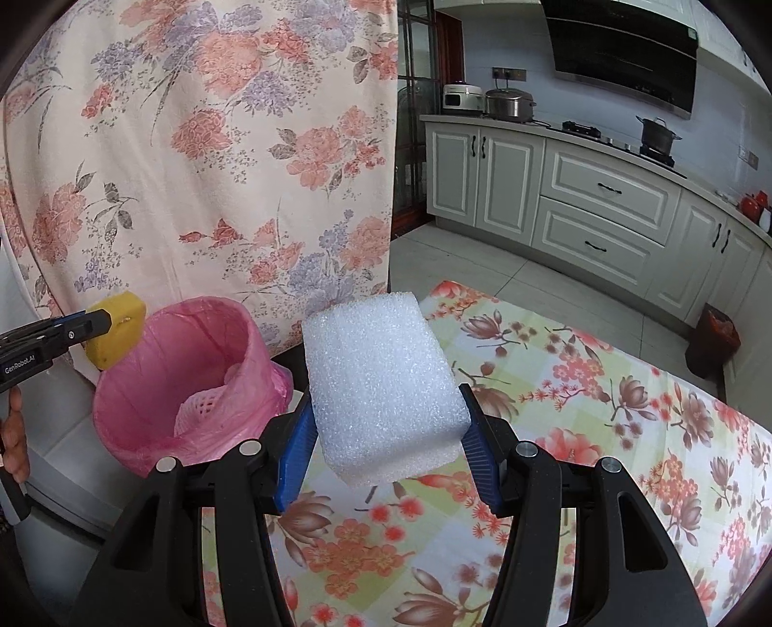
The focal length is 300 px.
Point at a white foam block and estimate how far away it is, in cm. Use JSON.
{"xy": [390, 408], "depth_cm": 9.6}
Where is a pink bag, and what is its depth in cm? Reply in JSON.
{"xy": [183, 377], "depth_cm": 37.4}
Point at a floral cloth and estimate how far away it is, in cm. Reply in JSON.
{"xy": [411, 552], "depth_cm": 18.4}
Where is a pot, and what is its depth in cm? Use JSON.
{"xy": [513, 105], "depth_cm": 122.2}
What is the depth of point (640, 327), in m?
1.137
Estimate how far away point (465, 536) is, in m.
0.188
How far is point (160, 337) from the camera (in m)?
0.330
